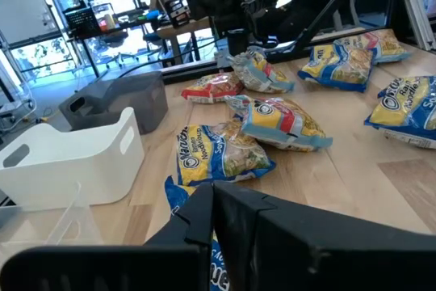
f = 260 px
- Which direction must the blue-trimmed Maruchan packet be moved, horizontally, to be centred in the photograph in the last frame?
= left
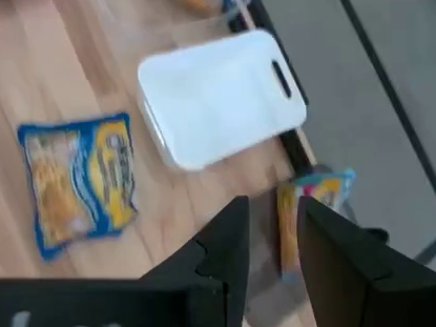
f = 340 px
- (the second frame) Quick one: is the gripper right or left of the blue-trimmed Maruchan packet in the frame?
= right
